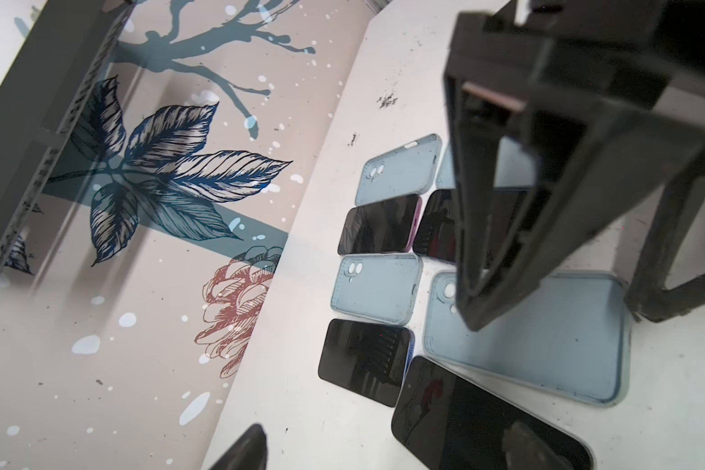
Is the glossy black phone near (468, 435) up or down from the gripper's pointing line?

Down

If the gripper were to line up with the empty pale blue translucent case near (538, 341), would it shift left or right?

Right

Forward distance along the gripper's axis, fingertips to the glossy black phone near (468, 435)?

83 mm

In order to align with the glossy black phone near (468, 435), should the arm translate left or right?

Right

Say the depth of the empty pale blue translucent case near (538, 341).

215 mm

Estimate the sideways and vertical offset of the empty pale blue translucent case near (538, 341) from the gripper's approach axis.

Right 109 mm, down 55 mm

